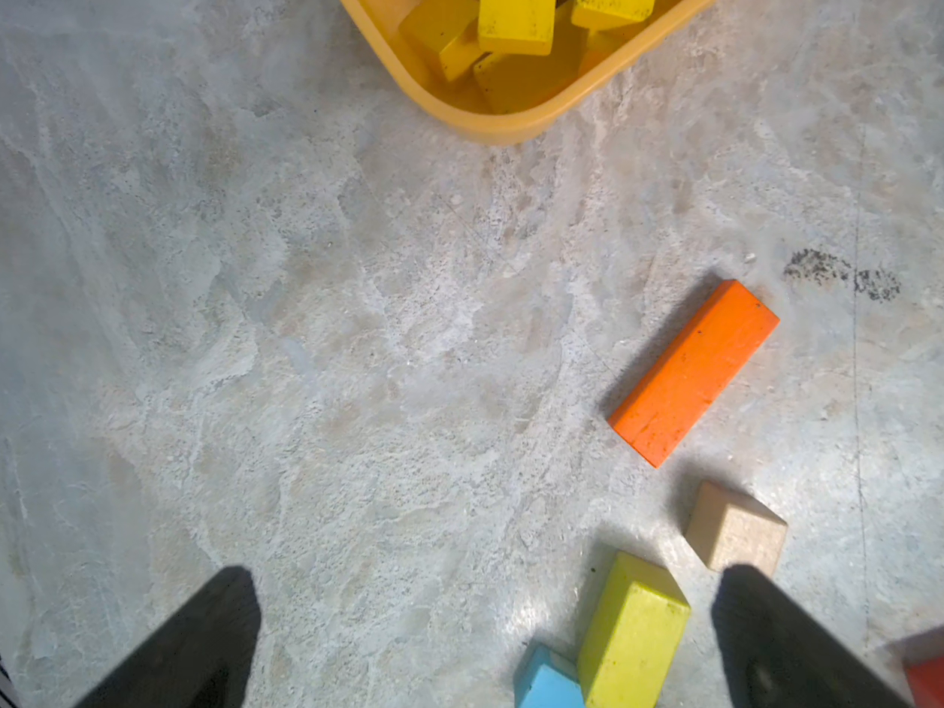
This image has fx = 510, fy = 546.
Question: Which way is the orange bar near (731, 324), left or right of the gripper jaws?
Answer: right

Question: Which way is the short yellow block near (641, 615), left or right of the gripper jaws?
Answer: right

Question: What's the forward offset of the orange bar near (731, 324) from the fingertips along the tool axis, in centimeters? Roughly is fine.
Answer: 14

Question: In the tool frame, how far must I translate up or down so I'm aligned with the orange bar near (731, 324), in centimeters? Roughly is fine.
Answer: 3 down

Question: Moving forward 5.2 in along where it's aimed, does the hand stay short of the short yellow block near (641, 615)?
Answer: no

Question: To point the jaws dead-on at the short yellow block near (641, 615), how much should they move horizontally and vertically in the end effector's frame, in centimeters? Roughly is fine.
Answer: 7 to the right, 13 down

